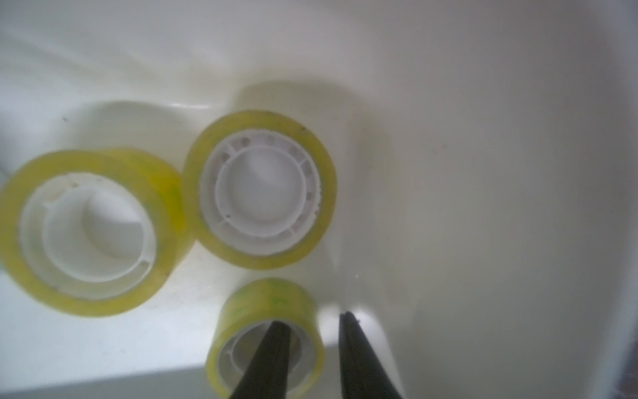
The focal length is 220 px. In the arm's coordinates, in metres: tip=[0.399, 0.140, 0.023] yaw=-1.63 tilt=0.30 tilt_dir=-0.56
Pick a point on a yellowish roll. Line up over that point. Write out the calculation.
Yellowish roll: pixel (265, 310)
Spot straight below the gripper: (315, 324)
Error right in the picture ≈ -0.019 m
Error up in the picture ≈ 0.016 m
Picture right, in the arm's axes = (cos(yaw), sin(yaw)) = (cos(-1.63), sin(-1.63)) = (-0.059, -0.998)
Picture up, in the arm's axes = (-sin(yaw), cos(yaw)) = (0.998, -0.059)
Move = error right × picture right + error up × picture up = -0.019 × (-0.059, -0.998) + 0.016 × (0.998, -0.059) = (0.017, 0.018) m
Target = tip + move = (0.399, 0.140) + (0.017, 0.018) = (0.416, 0.158) m
Length of the move = √(0.017² + 0.018²) = 0.025 m
Lined up before moving (within 0.02 m)? 0.025 ≥ 0.02, so no
